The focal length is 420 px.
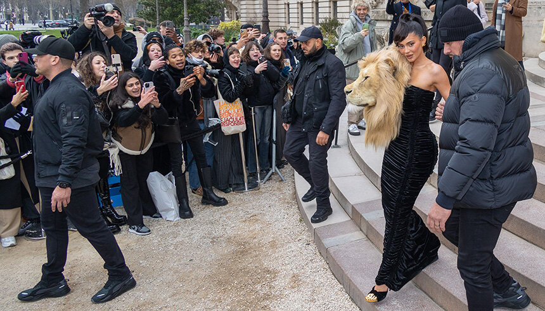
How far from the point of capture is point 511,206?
2.41 m

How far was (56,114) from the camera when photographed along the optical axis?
3.42 metres

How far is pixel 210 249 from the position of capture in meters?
4.54

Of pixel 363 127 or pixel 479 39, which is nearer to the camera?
pixel 479 39

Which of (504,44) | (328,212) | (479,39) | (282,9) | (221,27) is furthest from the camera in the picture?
(282,9)

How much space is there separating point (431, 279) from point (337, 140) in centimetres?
359

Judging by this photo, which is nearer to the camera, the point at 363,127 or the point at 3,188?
the point at 3,188

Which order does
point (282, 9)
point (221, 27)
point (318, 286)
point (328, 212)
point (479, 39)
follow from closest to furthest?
1. point (479, 39)
2. point (318, 286)
3. point (328, 212)
4. point (221, 27)
5. point (282, 9)

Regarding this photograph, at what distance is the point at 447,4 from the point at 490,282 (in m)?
4.21

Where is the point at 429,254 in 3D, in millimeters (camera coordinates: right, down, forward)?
(1197, 752, 3225)

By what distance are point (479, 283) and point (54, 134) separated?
3.27 metres

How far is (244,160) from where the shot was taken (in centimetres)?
625

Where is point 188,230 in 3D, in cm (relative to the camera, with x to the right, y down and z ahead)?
(-100, 89, 504)

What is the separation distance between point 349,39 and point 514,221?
171 inches

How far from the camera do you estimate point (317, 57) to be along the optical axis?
14.3 feet

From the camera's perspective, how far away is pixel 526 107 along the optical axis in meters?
2.33

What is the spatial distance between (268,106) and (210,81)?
1072 mm

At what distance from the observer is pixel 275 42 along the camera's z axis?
20.8ft

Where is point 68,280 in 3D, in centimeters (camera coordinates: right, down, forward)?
(-197, 121, 409)

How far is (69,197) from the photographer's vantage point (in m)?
3.41

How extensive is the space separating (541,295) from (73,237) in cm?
468

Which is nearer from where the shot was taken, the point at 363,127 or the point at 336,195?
the point at 336,195

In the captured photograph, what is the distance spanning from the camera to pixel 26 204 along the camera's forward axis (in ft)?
16.8
